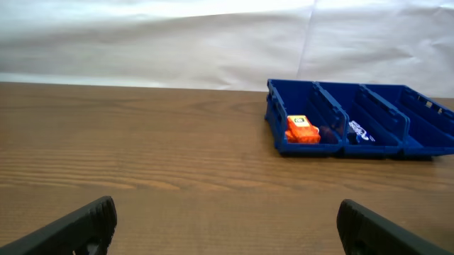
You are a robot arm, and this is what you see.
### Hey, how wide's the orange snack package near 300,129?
Around 4.8cm.

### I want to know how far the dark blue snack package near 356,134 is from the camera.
Around 38.5cm.

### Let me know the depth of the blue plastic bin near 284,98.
Around 47.4cm.

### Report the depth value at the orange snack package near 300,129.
Around 37.6cm.

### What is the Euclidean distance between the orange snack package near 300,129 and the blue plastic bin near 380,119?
Around 15.6cm.

